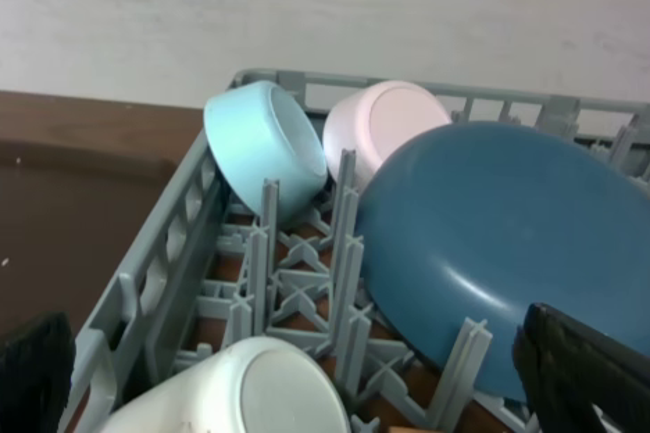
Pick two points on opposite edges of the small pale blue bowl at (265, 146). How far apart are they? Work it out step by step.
Physical size ≈ 10.6 cm
Edge pixels: (236, 89), (298, 211)
Apparent size = √((298 - 236)² + (211 - 89)²) = 137 px
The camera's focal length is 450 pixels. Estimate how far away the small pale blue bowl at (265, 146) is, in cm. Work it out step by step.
Distance from the camera = focal length × physical size / apparent size = 450 × 10.6 / 137 = 34.8 cm
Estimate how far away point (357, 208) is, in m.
0.303
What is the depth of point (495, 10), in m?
0.526
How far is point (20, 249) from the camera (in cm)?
35.4
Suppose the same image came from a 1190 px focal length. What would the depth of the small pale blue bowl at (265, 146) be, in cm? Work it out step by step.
Distance from the camera = focal length × physical size / apparent size = 1190 × 10.6 / 137 = 92.1 cm
